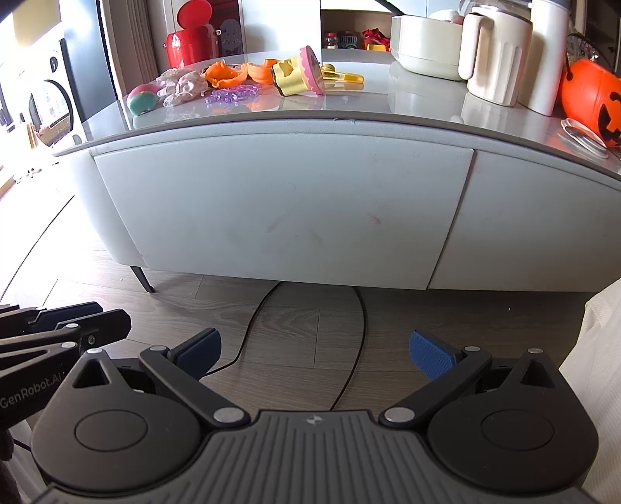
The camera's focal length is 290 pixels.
**Question:** Checking: how far is the spot at pixel 507,462 from my camera right now? A rough figure will do. Answer in a sentence.
**Answer:** The camera is 4 centimetres from the spot at pixel 507,462.

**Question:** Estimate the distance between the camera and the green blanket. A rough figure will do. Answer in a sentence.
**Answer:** I don't see any green blanket in this image.

**Question:** How far into the scene is the yellow cupcake toy, counting from the camera? A rough figure will do. Answer in a sentence.
**Answer:** That's 23 centimetres.

**Question:** ok so the spot at pixel 502,373 and the spot at pixel 306,85, which one is further away from the camera in this shot
Answer in a sentence.
**Answer:** The spot at pixel 306,85 lies farther out.

